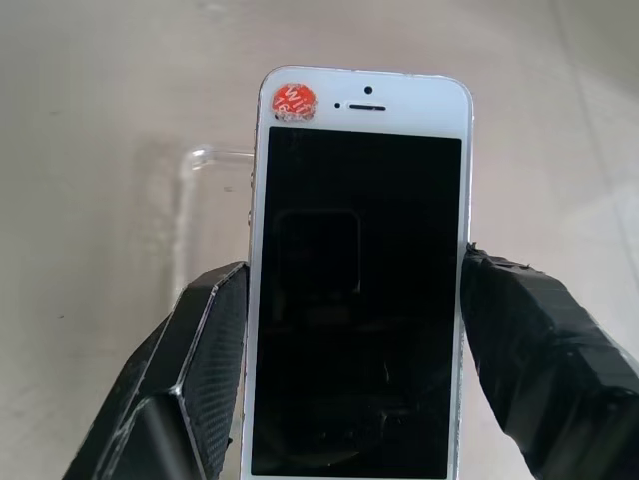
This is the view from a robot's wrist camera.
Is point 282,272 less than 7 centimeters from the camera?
No
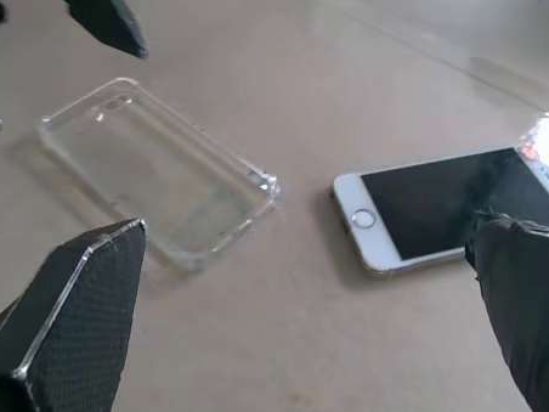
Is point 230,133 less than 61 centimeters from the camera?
Yes
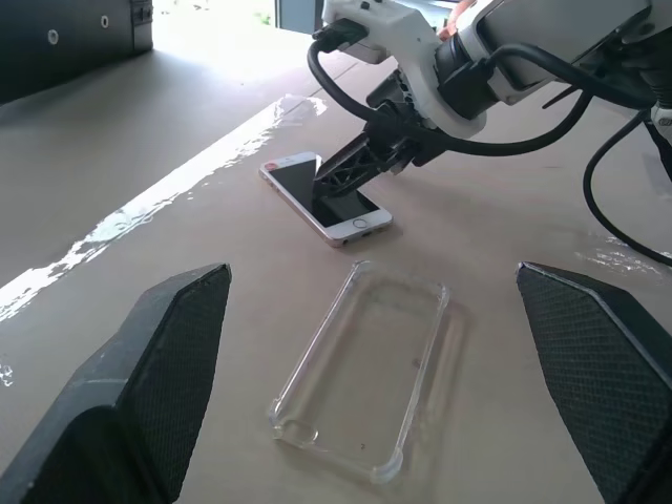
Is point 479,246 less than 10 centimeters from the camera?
No
